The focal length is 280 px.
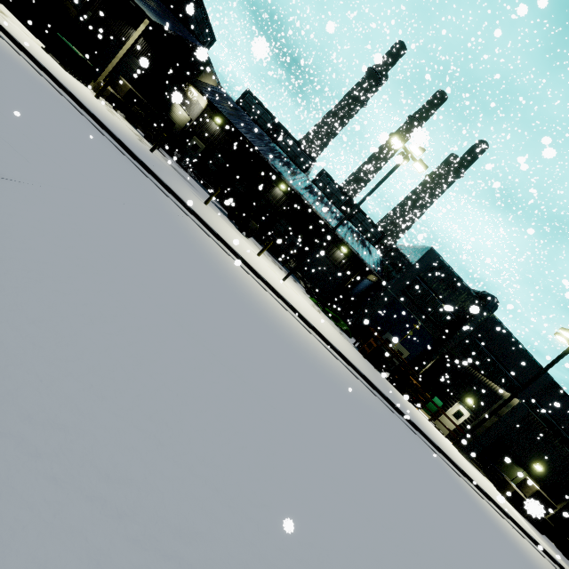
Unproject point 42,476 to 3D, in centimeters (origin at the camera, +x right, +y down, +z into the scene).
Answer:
(-144, 114, 169)

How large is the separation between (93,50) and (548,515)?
47.6 m

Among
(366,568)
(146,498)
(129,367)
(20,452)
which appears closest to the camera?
(20,452)

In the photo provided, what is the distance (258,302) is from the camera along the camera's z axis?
29.7ft

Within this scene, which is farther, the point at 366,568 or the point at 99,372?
the point at 366,568

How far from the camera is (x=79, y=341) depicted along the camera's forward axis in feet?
8.64

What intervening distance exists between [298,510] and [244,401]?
4.61ft

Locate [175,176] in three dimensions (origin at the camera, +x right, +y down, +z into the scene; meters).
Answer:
(-5.86, -5.81, 15.30)

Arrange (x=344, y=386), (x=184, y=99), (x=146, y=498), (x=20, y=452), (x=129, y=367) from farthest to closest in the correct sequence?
(x=184, y=99) → (x=344, y=386) → (x=129, y=367) → (x=146, y=498) → (x=20, y=452)

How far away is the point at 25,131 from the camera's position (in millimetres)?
5395

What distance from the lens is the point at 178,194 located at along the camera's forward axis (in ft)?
37.1

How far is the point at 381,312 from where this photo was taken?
81.7ft

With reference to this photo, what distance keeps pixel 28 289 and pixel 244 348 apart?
11.3 feet

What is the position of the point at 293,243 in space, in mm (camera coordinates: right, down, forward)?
(1031, -4564, 31406)

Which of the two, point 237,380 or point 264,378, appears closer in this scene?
point 237,380

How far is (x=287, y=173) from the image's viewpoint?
25.8 m

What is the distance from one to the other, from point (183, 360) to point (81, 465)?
177 cm

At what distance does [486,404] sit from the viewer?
19359 mm

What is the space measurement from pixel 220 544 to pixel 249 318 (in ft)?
16.6

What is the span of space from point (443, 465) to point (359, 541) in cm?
1116

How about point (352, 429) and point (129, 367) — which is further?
point (352, 429)

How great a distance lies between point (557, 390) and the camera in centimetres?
2644

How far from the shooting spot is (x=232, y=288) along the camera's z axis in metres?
8.01
